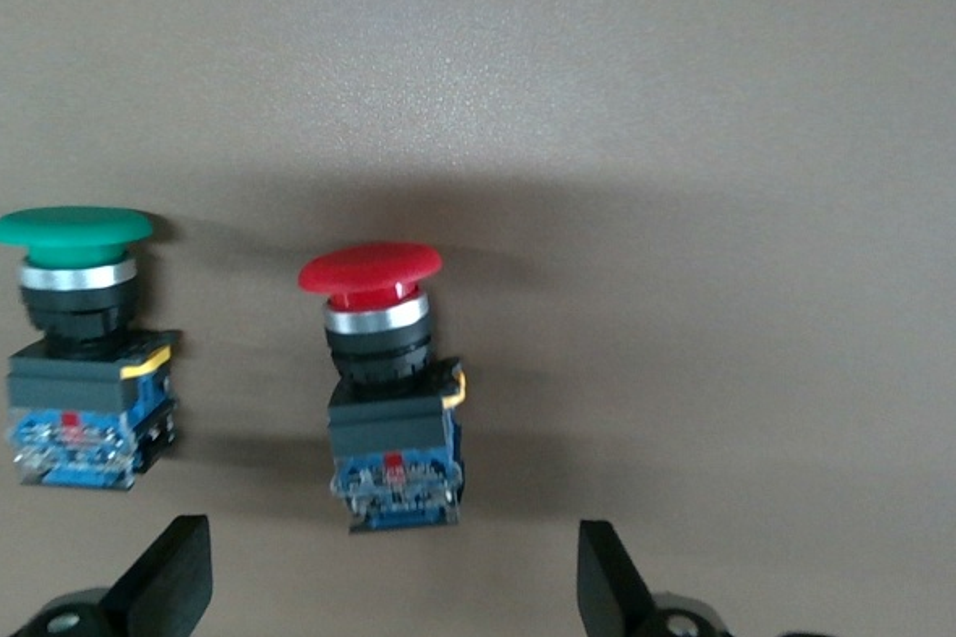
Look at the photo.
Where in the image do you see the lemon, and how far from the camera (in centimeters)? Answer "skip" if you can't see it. skip
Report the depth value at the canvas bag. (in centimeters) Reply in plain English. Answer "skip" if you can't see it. skip
Determine the lateral and vertical displacement of the end effector required to align it with the red button @ 386,386 in the gripper's frame. (in centimeters) Reply in plain English. Answer "skip" if you can't see it. Needs 0.4 centimeters left and 3.7 centimeters up to point at the red button @ 386,386.
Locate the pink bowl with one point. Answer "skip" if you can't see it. skip
